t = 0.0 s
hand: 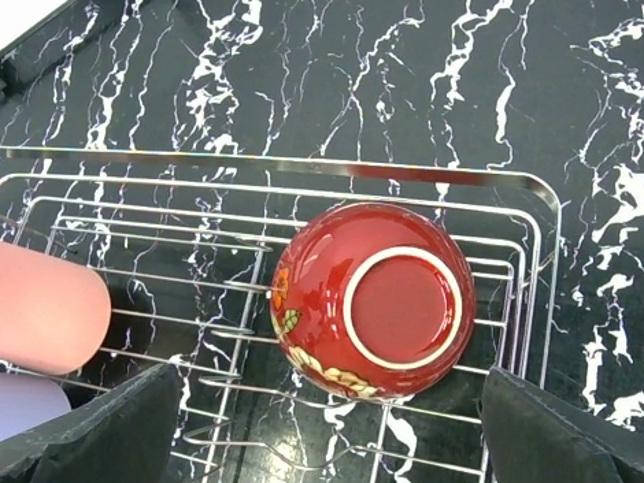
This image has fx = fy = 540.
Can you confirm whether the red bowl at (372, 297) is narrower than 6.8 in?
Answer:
Yes.
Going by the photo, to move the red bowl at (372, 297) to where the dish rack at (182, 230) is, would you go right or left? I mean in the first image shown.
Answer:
Left.
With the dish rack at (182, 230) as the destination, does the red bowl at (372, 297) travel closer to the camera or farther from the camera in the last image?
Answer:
Farther.
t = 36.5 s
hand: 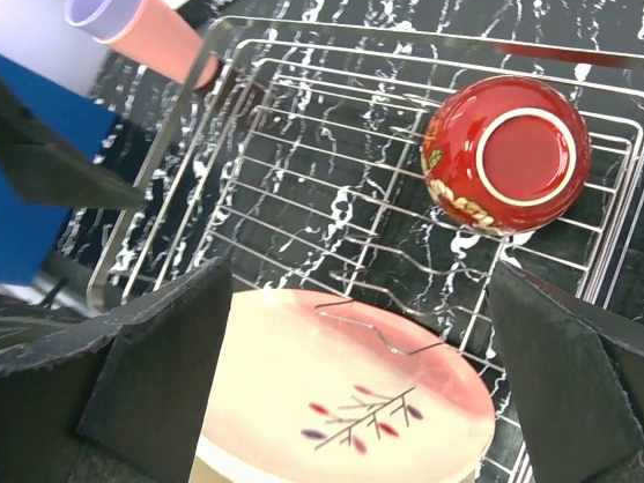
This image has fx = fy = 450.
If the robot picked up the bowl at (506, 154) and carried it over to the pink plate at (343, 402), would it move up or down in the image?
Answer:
Down.
